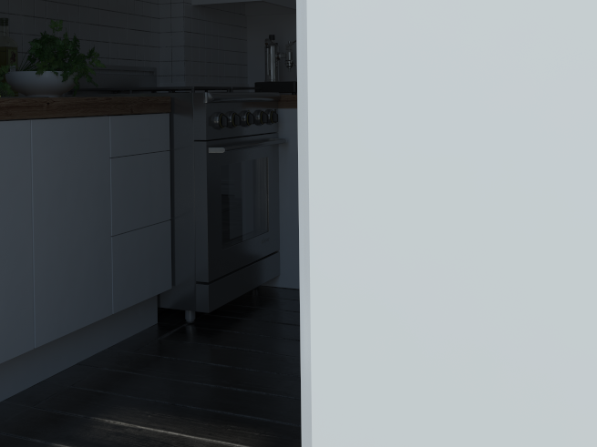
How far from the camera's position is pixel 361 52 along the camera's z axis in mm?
430

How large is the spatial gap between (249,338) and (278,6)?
2107mm

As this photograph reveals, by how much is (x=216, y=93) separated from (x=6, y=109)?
996 mm

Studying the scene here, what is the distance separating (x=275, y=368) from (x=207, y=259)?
57 centimetres

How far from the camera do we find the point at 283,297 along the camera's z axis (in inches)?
141

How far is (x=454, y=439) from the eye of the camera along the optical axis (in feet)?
1.46

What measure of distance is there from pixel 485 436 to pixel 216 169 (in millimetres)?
2687

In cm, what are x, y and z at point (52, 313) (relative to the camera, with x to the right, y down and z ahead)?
(-74, 27, 245)

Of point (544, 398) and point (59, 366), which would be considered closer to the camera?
point (544, 398)

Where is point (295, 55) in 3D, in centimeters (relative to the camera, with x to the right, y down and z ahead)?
(-1, -93, 437)

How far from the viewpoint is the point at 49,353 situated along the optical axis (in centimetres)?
256

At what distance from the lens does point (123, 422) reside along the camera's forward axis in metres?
2.23

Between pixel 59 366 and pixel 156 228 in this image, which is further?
pixel 156 228

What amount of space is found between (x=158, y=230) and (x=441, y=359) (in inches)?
103

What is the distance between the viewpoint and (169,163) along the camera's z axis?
303 centimetres

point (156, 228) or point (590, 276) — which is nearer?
point (590, 276)

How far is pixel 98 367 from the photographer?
2662 millimetres

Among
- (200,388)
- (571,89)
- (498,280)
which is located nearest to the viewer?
(571,89)

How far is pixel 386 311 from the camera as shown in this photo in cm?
45

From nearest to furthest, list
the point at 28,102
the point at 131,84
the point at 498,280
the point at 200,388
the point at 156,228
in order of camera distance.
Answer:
the point at 498,280 < the point at 28,102 < the point at 200,388 < the point at 156,228 < the point at 131,84

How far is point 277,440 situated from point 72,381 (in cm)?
76

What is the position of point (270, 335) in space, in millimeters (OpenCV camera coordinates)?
(-106, 402, 3012)

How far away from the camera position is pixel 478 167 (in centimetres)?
42
